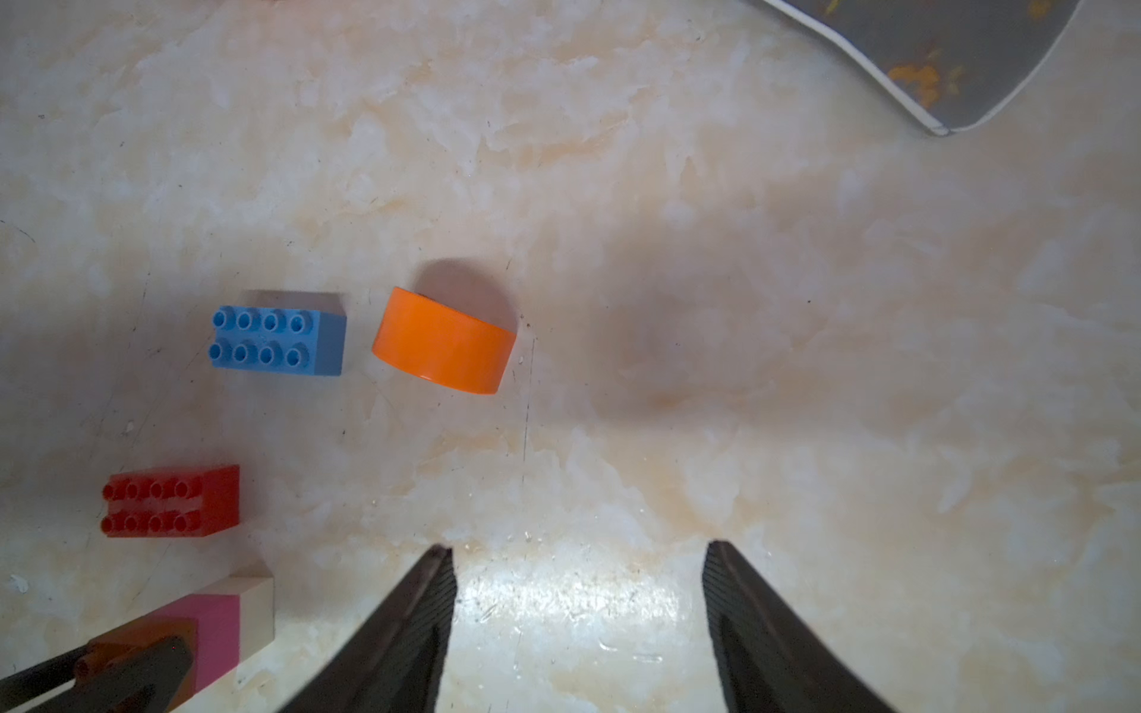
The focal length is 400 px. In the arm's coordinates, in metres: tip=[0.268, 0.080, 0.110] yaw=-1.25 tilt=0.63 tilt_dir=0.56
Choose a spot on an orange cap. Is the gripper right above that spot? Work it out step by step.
Orange cap: pixel (453, 350)
Spot straight below the gripper: (612, 493)
Error right in the image ≈ -0.069 m
Error up in the image ≈ 0.062 m
Image right, in the arm's axes = (cos(yaw), sin(yaw)) = (cos(-1.25), sin(-1.25)) = (0.315, -0.949)
Image up, in the arm's axes = (-sin(yaw), cos(yaw)) = (0.949, 0.315)
Move = error right × image right + error up × image up = -0.069 × (0.315, -0.949) + 0.062 × (0.949, 0.315) = (0.037, 0.085) m
New position = tip + move = (0.268, 0.080) + (0.037, 0.085) = (0.305, 0.165) m
Length of the move = √(0.037² + 0.085²) = 0.093 m
Lined up (within 0.02 m)? 0.093 ≥ 0.02, so no
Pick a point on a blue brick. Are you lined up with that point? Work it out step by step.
Blue brick: pixel (263, 340)
Spot straight below the gripper: (612, 493)
Error right in the image ≈ -0.184 m
Error up in the image ≈ 0.071 m
Image right, in the arm's axes = (cos(yaw), sin(yaw)) = (cos(-1.25), sin(-1.25)) = (0.315, -0.949)
Image up, in the arm's axes = (-sin(yaw), cos(yaw)) = (0.949, 0.315)
Move = error right × image right + error up × image up = -0.184 × (0.315, -0.949) + 0.071 × (0.949, 0.315) = (0.009, 0.197) m
New position = tip + move = (0.268, 0.080) + (0.009, 0.197) = (0.277, 0.277) m
Length of the move = √(0.009² + 0.197²) = 0.197 m
Lined up (within 0.02 m)? 0.197 ≥ 0.02, so no
